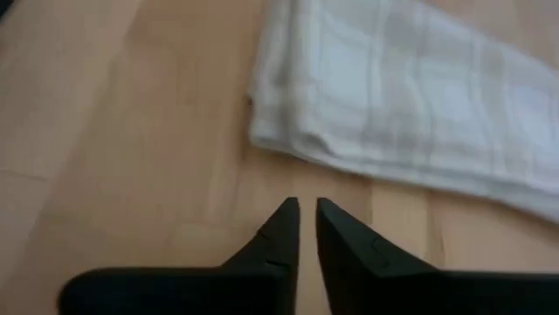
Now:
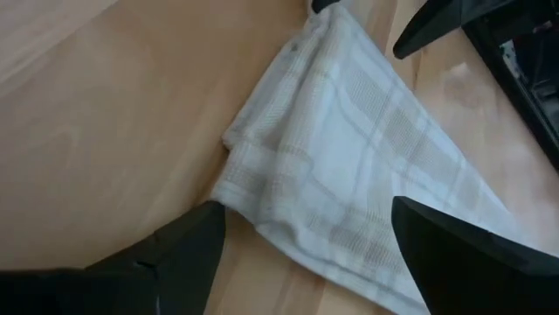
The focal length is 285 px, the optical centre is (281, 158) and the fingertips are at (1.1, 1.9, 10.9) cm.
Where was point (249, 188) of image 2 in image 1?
[275, 119]
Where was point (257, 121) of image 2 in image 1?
[266, 68]
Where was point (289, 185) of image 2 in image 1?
[304, 105]
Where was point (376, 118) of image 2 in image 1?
[372, 30]
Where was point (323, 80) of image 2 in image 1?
[306, 16]
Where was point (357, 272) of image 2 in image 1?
[395, 162]
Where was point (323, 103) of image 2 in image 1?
[312, 34]
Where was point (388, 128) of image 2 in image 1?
[386, 34]
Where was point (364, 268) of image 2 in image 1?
[399, 156]
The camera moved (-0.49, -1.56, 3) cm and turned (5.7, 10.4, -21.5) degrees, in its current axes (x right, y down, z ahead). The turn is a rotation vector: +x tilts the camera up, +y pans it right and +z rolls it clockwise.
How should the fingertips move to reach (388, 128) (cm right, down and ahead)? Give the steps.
Same point in image 1: (386, 34)
Lens distortion: too large to triangulate
Depth ≈ 18.5 cm
Right of the camera = (x − centre x) × depth / focal length = (388 − 281) × 18.5 / 285 = 6.9 cm
Down from the camera = (y − centre y) × depth / focal length = (128 − 158) × 18.5 / 285 = -1.9 cm
Offset = (right, down, depth) − fingertips = (6.9, -1.9, 18.5) − (1.1, 1.9, 10.9) = (5.8, -3.8, 7.6) cm
Between the fingers? no
